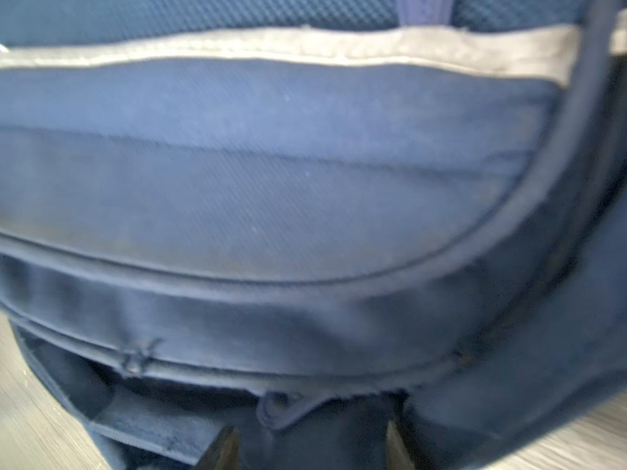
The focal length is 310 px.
Q: Can you tell me the distance from the gripper's fingers to the backpack located at (301,214), in centimeters? Digits only.
A: 6.6
Q: My hand camera: how far up or down to the grey reflective strip located at (535,52) from my aim, in centimeters? Digits only. Count up as positive.
A: 9.4
Q: How far to the left or right of where the gripper is pointing is the grey reflective strip located at (535,52), in centimeters? Digits only. Positive means right.
A: 3.6
